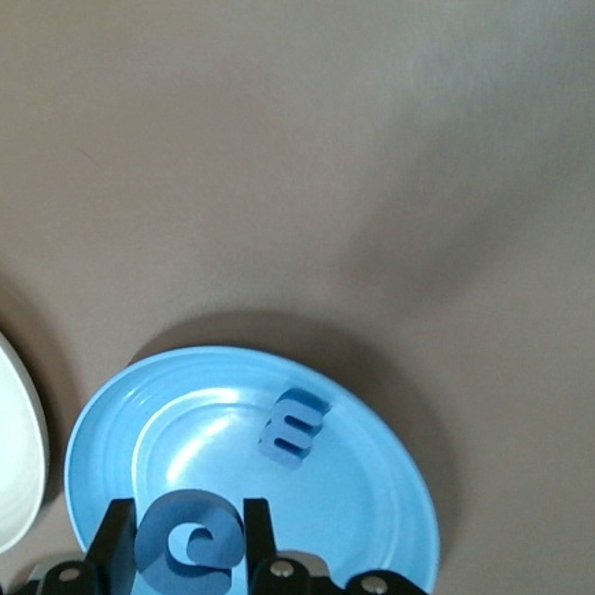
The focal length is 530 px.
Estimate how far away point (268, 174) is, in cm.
23.9
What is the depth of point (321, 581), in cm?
11.9
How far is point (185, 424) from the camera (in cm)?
28.2
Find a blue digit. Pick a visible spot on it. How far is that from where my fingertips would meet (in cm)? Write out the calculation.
Where the fingertips would meet: at (189, 524), depth ≈ 16.4 cm
Blue digit: at (215, 544), depth ≈ 15.0 cm
Forward = object depth - fingertip depth = 15.0 - 16.4 = -1.4 cm
Right of the fingertips ≈ 0.9 cm
Down from the fingertips ≈ 0.1 cm
Straight-line distance = √(forward² + right² + down²) = √((-1.4)² + 0.9² + 0.1²) = 1.7 cm
